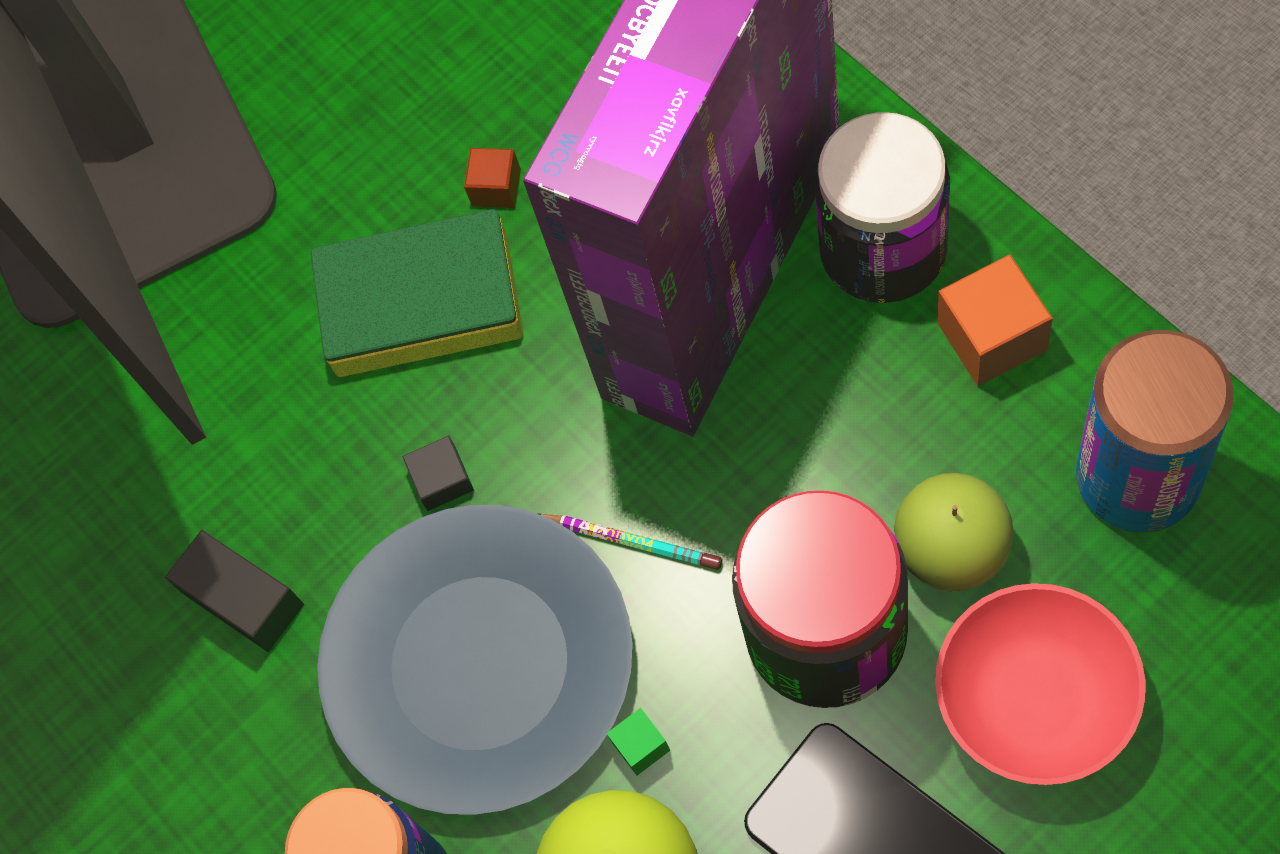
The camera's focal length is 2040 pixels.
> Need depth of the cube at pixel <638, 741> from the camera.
approximately 1.051 m
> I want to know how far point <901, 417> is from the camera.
approximately 1.124 m
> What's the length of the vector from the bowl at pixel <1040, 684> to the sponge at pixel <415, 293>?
approximately 0.408 m
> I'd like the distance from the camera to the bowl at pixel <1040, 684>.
approximately 1.055 m
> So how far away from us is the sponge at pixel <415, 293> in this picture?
approximately 1.157 m
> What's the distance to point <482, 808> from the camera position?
approximately 1.052 m
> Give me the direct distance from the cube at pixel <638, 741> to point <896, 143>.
approximately 0.342 m
